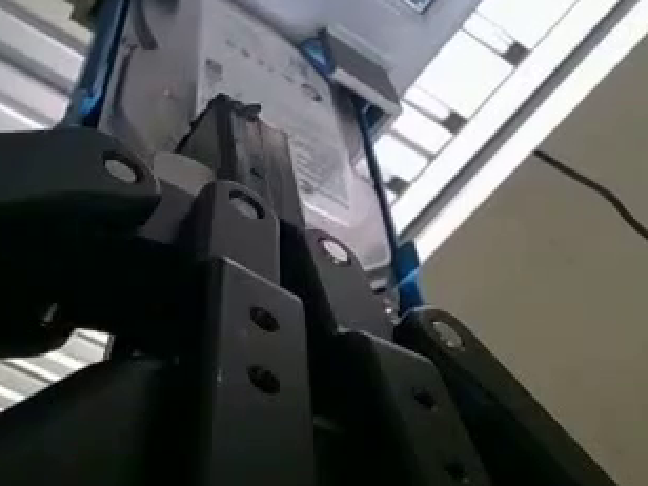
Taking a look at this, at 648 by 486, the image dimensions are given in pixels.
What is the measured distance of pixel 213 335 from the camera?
0.088m

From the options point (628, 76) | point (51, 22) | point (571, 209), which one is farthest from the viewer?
point (571, 209)

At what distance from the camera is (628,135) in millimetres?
1399

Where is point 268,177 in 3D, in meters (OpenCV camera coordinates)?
(-0.010, -0.011, 0.143)

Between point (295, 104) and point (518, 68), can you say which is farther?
point (518, 68)

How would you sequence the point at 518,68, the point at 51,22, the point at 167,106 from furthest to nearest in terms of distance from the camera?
the point at 518,68, the point at 51,22, the point at 167,106

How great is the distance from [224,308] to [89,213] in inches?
0.89

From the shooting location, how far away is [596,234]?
1.519 meters

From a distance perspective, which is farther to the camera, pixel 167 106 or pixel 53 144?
pixel 167 106

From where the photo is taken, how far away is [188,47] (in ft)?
0.868

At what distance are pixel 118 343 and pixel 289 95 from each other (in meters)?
0.194

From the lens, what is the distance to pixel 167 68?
24.6 centimetres

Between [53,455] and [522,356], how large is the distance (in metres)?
1.676

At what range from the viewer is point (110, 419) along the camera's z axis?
80 mm

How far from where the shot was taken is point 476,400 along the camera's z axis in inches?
4.42

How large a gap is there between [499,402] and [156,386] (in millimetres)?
46

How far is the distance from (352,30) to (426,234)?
12.2cm

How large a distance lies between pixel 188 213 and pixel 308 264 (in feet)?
0.062

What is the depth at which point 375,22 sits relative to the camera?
0.348m

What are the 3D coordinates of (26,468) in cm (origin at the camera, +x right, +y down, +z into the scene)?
(-2.6, 1.9, 7.1)

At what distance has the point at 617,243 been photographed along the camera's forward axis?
1539 millimetres

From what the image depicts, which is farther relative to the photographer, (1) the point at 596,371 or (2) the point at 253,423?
(1) the point at 596,371

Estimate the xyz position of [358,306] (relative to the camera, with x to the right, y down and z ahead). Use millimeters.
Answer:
(4, 9, 118)
